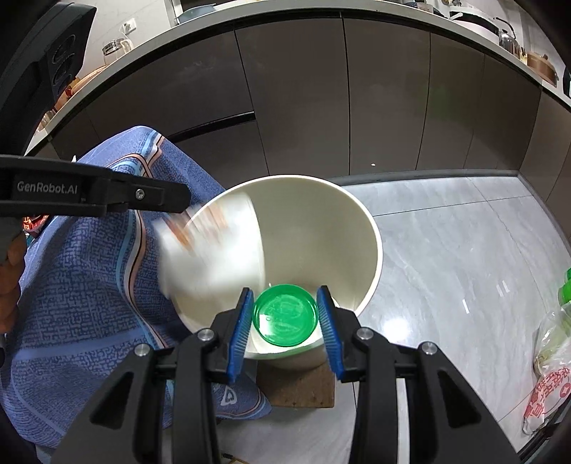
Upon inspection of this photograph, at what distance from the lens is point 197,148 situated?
746 mm

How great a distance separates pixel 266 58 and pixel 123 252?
0.68m

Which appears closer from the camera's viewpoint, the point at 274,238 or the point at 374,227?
the point at 374,227

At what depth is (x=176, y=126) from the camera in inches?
25.93

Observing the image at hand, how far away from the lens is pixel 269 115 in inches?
26.53

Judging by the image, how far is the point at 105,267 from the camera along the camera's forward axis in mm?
117

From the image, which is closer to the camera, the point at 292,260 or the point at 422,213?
the point at 292,260

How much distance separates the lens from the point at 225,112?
650 millimetres

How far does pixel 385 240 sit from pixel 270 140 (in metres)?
0.55

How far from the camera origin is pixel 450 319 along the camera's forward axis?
503 millimetres

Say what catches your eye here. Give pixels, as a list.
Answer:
- clear glass storage jar (113,48)
- pale worktop (267,7)
- steel kettle (508,39)

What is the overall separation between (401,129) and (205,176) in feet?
2.56

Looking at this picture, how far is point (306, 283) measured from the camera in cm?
37.6

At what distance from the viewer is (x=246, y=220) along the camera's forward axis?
15.8 centimetres

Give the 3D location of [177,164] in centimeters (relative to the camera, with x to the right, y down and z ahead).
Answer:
(-14.6, -9.7, 25.6)

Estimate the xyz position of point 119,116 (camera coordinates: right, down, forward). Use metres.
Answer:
(-0.645, -0.466, 0.562)

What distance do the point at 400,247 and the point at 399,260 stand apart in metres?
0.05

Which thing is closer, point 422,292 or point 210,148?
point 422,292
